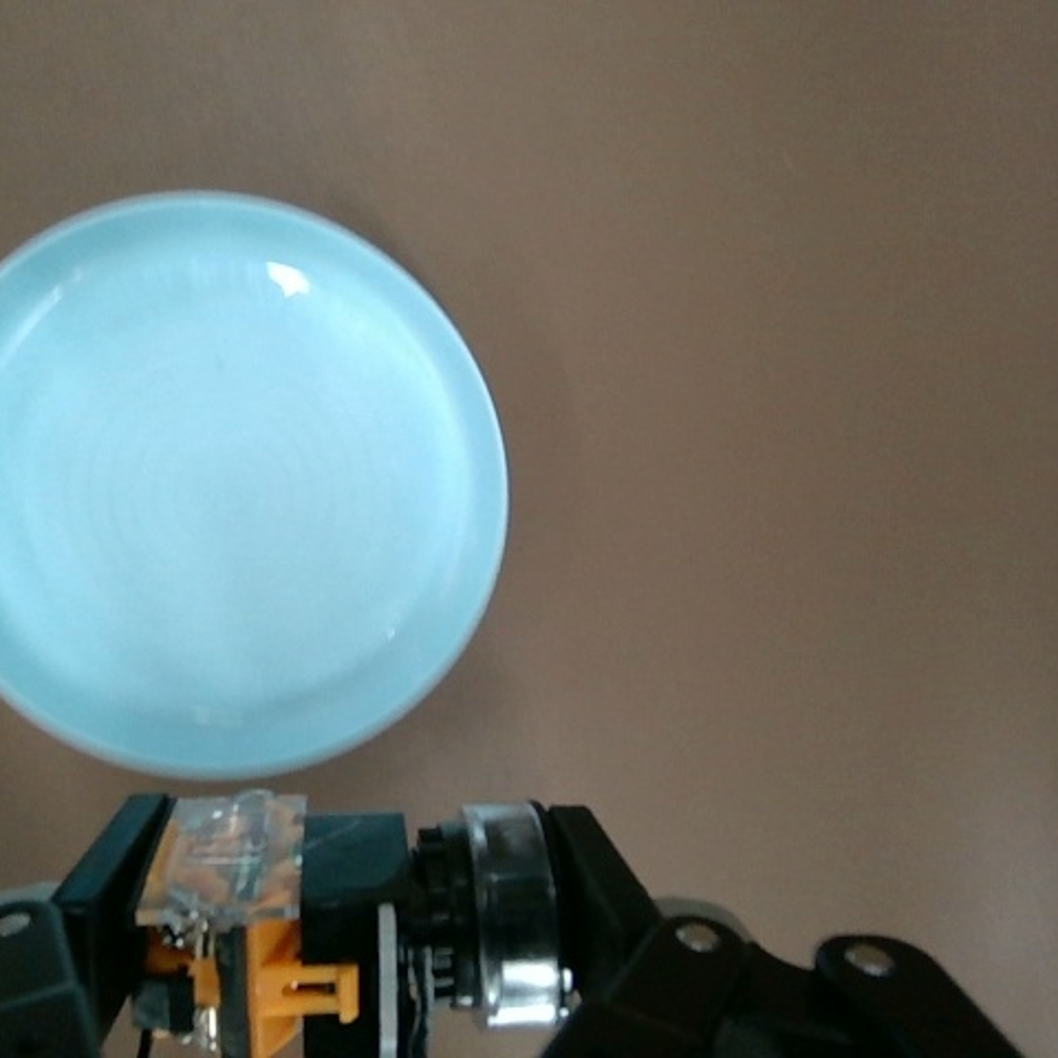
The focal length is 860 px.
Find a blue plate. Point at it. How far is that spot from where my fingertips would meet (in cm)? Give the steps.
Where the fingertips would meet: pixel (361, 861), depth: about 16.4 cm
Blue plate: pixel (203, 472), depth: about 28.0 cm
Forward = object depth - fingertip depth = 28.0 - 16.4 = 11.6 cm
Right of the fingertips: about -5.9 cm
Down from the fingertips: about -8.4 cm
Straight-line distance = sqrt(forward^2 + right^2 + down^2) = sqrt(11.6^2 + (-5.9)^2 + (-8.4)^2) = 15.5 cm
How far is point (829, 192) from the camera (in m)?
0.288
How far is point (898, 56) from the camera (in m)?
0.279
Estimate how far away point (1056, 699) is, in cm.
35.1
